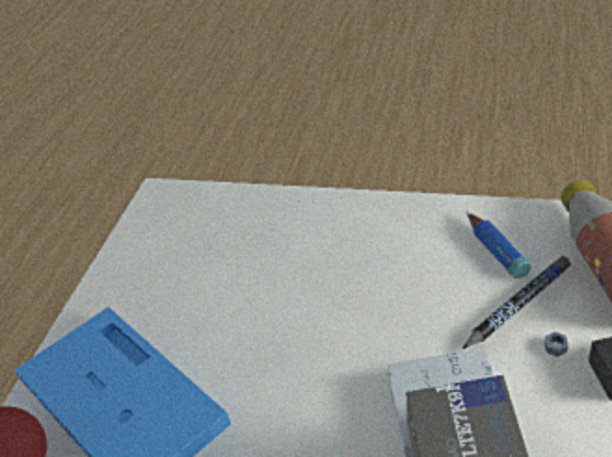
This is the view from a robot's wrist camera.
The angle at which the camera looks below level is 41°.
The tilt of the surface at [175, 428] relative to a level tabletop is 0°.
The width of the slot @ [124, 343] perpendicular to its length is 1.3 centimetres.
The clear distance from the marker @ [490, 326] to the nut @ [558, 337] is 3.2 centimetres.
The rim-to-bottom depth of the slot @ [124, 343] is 0.9 centimetres.
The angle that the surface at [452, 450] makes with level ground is 9°.
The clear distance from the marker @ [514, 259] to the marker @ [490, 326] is 0.9 centimetres.
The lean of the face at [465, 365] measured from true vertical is 90°.
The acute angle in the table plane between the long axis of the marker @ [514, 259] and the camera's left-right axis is 67°.
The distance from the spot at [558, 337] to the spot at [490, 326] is 5.2 centimetres.
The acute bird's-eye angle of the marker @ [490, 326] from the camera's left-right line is 39°.
